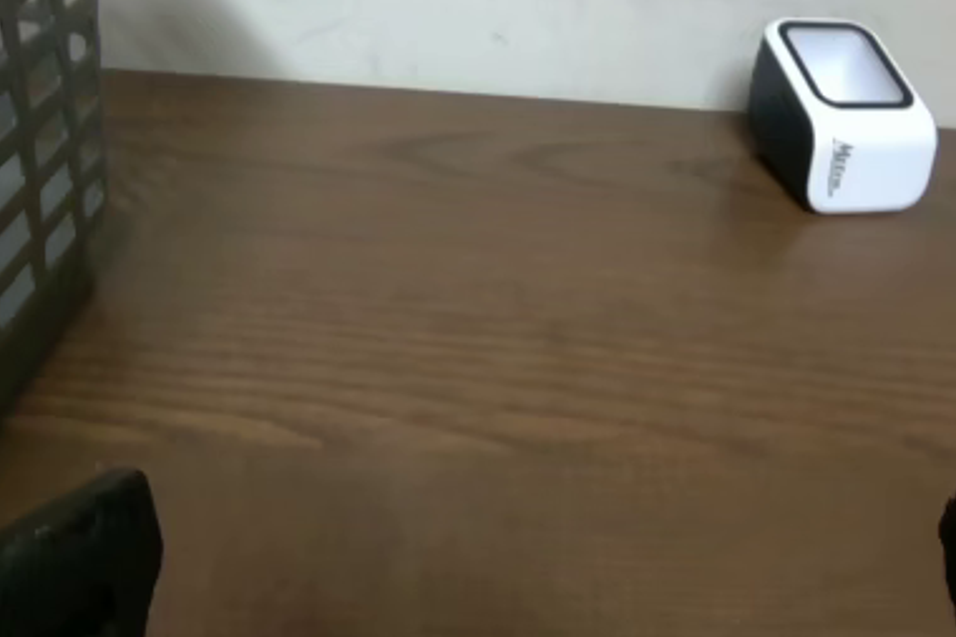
Prompt: The scanner: how wide? Measure in mm. Number only.
Response: 119

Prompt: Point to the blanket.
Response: No blanket in this image.

